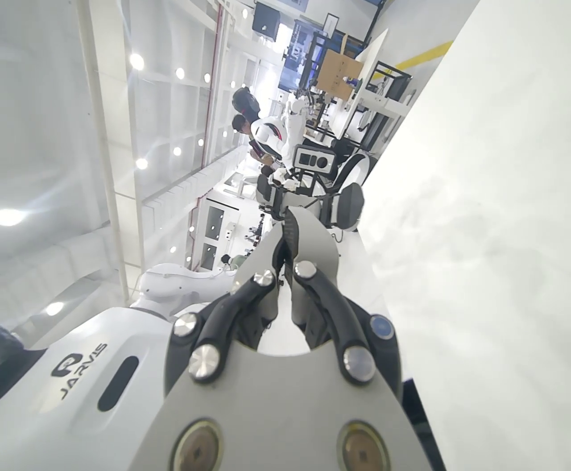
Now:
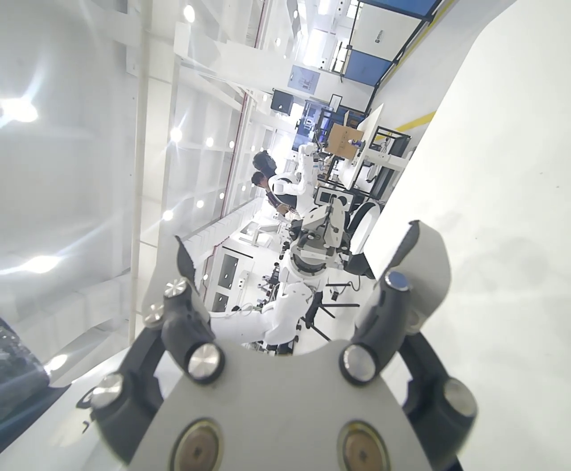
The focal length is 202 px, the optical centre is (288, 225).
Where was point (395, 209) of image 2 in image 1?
[388, 164]
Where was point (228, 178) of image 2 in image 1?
[206, 121]
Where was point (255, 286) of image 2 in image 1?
[242, 237]
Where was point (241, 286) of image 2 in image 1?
[228, 237]
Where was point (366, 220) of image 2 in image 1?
[354, 173]
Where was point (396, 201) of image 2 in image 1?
[389, 156]
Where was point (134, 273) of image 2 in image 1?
[115, 226]
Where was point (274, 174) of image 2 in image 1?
[257, 118]
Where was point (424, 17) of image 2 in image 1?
out of view
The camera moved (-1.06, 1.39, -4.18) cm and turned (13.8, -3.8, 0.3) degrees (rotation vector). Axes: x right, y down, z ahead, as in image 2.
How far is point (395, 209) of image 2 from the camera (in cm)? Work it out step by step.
In image 1: (388, 164)
Lens distortion: small
With the camera's turn undone = (388, 164) rotated by (-13.8, 3.8, -0.3) degrees = (400, 213)
Parallax in x = 400 - 395 = 5 px, too small to triangulate
Depth: about 53.4 cm
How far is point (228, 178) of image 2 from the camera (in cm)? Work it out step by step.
In image 1: (206, 121)
Lens distortion: small
With the camera's turn undone = (206, 121) rotated by (-13.8, 3.8, -0.3) degrees = (227, 179)
Parallax in x = 227 - 228 = -1 px, too small to triangulate
Depth: about 576.5 cm
